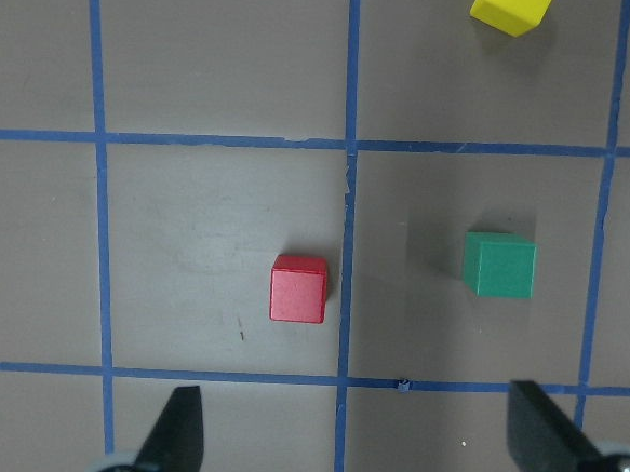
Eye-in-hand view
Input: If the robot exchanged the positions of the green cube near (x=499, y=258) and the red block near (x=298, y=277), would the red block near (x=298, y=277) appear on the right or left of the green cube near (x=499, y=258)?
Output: right
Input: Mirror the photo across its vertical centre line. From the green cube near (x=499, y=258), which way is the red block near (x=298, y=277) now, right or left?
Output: right
